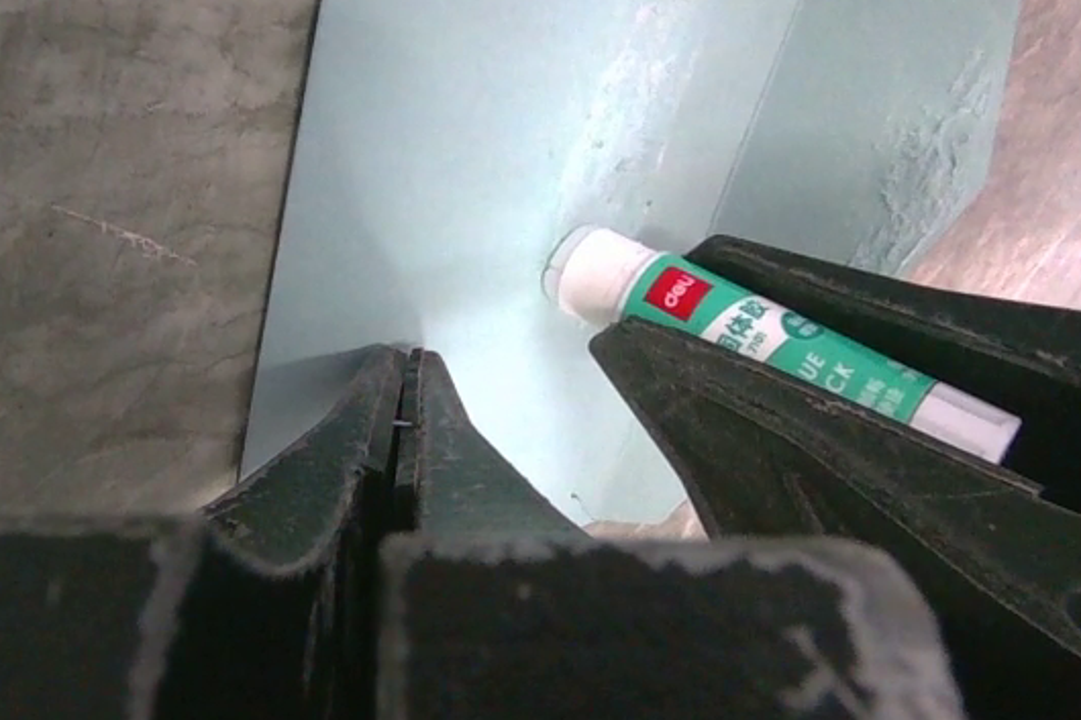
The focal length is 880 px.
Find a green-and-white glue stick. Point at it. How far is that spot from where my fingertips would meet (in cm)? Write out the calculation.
Where the fingertips would meet: pixel (408, 364), depth ~ 14.9 cm
Green-and-white glue stick: pixel (610, 280), depth ~ 15.7 cm
Forward = object depth - fingertip depth = 15.7 - 14.9 = 0.8 cm
Right of the fingertips ~ 3.6 cm
Down from the fingertips ~ -1.4 cm
Total distance = sqrt(forward**2 + right**2 + down**2) = sqrt(0.8**2 + 3.6**2 + (-1.4)**2) = 3.9 cm
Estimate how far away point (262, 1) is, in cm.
10.7
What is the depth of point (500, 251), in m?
0.156
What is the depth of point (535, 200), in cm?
15.5
